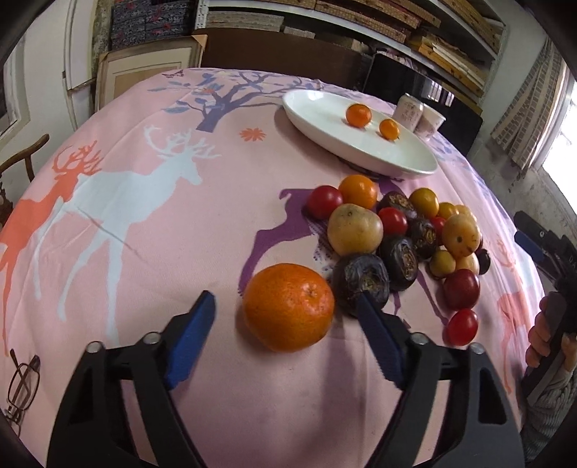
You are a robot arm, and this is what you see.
> Given the location of the dark purple fruit at (421, 233), what camera-frame translation (left/right, up/down, forward/back) would bring the pink cloth at (179, 192) to it?
right by 0.208 meters, then down by 0.034 meters, then forward by 0.001 meters
> For reaching the pink cloth at (179, 192), does the large orange at (287, 301) go up or down in the picture?
up
> Based on the photo, is the large orange at (287, 301) too wide to grip with fingers that open to 0.023 meters? (yes/no)
yes
> To reach the pink cloth at (179, 192), which way would the large orange at (287, 301) need to slide across the image, right or left?
left
> The large orange at (287, 301) is fixed. To meet it, should the pink cloth at (179, 192) go farther from the camera or closer to the camera? Reply with one of those two words.
closer
